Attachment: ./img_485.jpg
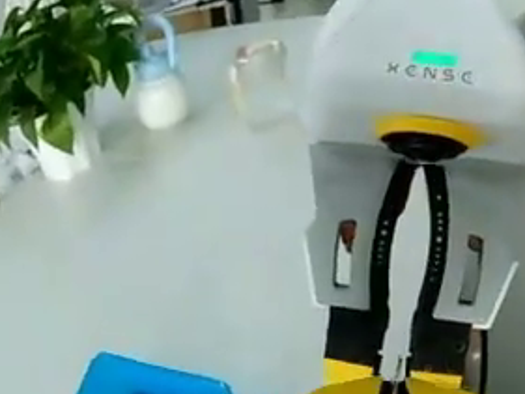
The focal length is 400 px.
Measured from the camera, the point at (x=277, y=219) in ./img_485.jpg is 17.6 inches away.
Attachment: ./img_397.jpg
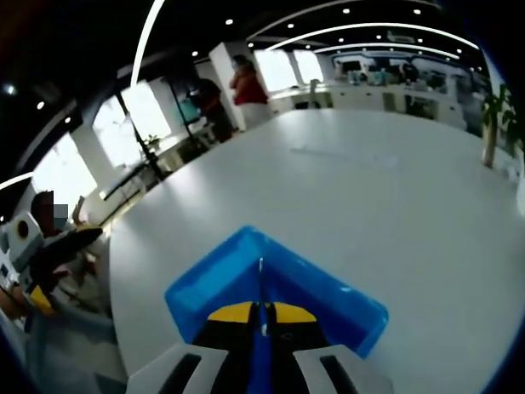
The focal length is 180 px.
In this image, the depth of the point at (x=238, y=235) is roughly 7.6 inches.
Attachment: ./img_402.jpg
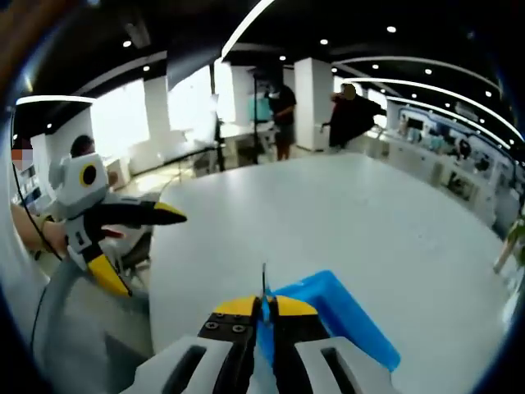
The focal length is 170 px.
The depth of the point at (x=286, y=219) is 16.4 inches.
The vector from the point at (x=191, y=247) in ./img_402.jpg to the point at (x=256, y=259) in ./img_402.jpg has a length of 5.7 inches.
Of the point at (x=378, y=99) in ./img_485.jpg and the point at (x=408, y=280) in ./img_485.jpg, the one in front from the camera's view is the point at (x=378, y=99) in ./img_485.jpg.
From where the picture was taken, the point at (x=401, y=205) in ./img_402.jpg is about 17.7 inches away.
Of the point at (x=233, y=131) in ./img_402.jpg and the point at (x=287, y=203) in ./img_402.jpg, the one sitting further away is the point at (x=233, y=131) in ./img_402.jpg.
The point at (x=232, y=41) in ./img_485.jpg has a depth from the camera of 50.2 inches.
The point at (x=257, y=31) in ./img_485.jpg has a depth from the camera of 54.6 inches.
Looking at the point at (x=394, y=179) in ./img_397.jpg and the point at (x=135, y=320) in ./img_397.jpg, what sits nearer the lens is the point at (x=135, y=320) in ./img_397.jpg.
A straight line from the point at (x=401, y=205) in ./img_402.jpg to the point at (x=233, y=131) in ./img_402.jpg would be 87.1 inches long.
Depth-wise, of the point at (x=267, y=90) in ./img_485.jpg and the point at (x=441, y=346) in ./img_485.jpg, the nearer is the point at (x=441, y=346) in ./img_485.jpg.
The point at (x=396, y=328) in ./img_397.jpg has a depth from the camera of 3.8 inches.
